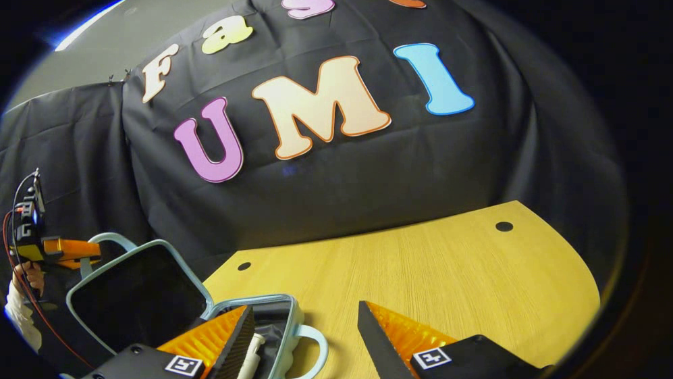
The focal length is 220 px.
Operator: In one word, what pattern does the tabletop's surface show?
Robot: Woodgrain
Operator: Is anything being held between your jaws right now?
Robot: No, your jaws are open with nothing gripped between them.
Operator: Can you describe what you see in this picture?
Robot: An open light blue case sits at the left of a wooden table, with your orange-and-black gripper jaws in front and colourful letters, including the large word UMI, on a black cloth behind.
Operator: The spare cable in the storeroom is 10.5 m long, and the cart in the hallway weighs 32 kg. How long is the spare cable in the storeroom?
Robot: The spare cable is 10.5 m long.
Operator: What's the camera depth reading for the spot at pixel <404, 123>?
Robot: 604 mm
Operator: Range to the spot at pixel <374, 333>?
Robot: 101 mm
Operator: Which of the spot at pixel <270, 316> or the wooden table at <443, 271> is the shorter distance from the camera?
Robot: the spot at pixel <270, 316>
